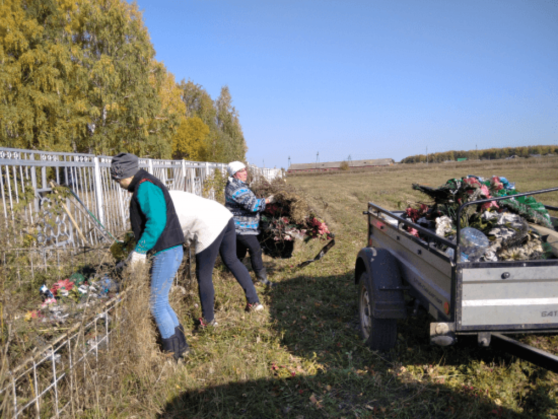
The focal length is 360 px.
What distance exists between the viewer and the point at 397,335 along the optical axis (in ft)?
12.5

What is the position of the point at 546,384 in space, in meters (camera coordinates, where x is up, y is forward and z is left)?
(-1.42, 2.93, -2.17)

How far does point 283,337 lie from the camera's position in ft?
12.6

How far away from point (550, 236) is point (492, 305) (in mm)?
1260

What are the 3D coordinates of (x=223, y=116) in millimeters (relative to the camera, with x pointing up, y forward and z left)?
(14657, 56688, 8641)

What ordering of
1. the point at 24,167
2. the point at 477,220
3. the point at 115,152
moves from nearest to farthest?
the point at 477,220 → the point at 24,167 → the point at 115,152

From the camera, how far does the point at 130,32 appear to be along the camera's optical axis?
73.8 feet

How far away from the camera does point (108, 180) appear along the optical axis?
696 cm

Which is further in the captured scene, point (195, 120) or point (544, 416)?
point (195, 120)

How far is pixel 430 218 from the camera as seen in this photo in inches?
147

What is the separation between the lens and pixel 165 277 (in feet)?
10.3

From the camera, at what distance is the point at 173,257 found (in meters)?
3.14

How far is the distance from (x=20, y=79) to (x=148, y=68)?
721cm

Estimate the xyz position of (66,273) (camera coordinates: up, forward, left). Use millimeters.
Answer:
(-614, 3486, 2047)

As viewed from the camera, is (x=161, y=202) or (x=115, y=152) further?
(x=115, y=152)

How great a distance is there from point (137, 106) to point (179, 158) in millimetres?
21814

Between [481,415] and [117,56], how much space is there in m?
25.0

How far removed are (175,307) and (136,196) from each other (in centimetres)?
145

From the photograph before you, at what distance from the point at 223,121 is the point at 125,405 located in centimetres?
5626

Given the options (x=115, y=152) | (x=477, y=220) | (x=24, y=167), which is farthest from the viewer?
(x=115, y=152)

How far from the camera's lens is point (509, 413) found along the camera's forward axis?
2.61 metres

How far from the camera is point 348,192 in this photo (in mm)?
23234
